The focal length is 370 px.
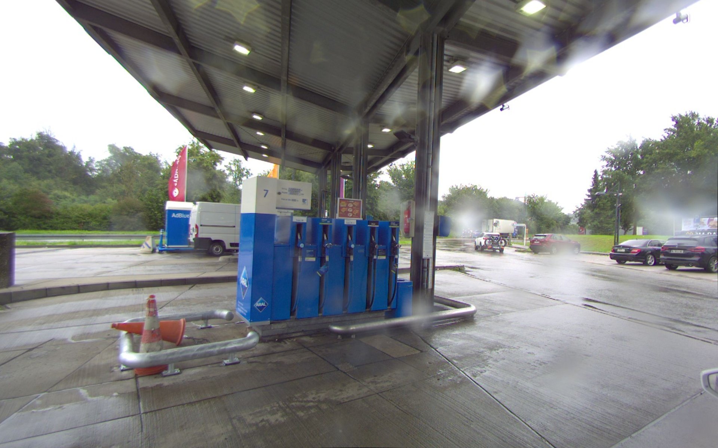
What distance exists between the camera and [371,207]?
5581cm

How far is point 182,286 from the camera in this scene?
27.4ft

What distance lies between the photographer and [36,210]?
3414cm

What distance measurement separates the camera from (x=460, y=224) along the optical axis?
254 feet

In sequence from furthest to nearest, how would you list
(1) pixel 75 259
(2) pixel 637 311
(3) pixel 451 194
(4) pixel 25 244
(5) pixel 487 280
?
(3) pixel 451 194 → (4) pixel 25 244 → (1) pixel 75 259 → (5) pixel 487 280 → (2) pixel 637 311

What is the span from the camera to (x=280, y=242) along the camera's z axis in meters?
4.80

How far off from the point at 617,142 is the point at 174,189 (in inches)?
2084

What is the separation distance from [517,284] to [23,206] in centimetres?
4314

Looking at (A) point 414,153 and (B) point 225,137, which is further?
(B) point 225,137

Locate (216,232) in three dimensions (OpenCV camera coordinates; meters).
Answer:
(-6.80, 0.27, 17.26)

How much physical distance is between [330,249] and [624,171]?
195 ft

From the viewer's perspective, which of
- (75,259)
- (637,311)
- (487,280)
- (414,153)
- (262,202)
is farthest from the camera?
(75,259)

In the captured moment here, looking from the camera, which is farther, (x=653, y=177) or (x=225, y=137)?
(x=653, y=177)

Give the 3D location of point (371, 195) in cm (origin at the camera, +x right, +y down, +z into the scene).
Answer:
(147, -441, 5355)

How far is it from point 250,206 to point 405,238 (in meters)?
2.75

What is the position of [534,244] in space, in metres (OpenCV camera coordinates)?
(14.20, 1.39, 30.32)

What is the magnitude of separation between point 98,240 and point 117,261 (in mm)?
10884

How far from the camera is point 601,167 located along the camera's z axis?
166 feet

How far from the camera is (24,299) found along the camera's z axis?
679cm

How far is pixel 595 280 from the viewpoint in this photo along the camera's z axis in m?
11.2

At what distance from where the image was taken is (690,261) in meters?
16.5

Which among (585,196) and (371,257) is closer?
(371,257)

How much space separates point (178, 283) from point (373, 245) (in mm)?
5558
